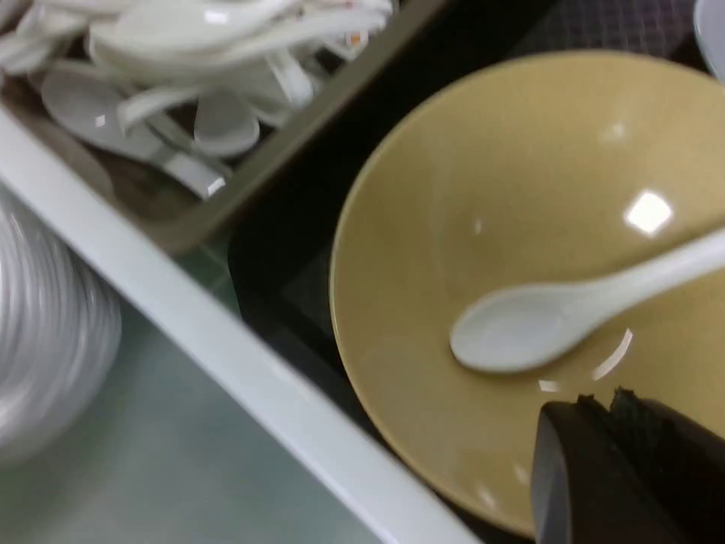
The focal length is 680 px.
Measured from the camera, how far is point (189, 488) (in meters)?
0.364

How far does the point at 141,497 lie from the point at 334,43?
26.7 centimetres

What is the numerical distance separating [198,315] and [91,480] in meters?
0.187

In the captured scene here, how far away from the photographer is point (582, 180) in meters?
0.361

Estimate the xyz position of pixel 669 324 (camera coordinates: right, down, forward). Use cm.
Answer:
(15.2, 2.6, 34.5)

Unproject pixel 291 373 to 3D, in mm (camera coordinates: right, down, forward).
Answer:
(-24, 35, 233)

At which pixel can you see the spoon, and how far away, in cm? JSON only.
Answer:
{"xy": [578, 310], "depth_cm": 34.5}

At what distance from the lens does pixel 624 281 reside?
33.7cm

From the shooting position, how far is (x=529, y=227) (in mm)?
373

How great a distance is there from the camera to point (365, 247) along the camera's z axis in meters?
0.325

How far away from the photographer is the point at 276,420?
22.8 centimetres

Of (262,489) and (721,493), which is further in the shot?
(262,489)

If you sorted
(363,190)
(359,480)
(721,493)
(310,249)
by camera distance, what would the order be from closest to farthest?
(721,493) < (359,480) < (363,190) < (310,249)

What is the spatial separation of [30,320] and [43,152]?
0.230 ft

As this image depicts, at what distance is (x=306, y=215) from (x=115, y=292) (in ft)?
0.379

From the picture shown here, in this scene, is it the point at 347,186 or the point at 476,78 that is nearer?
the point at 476,78

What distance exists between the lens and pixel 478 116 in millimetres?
343

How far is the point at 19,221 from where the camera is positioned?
0.293 metres
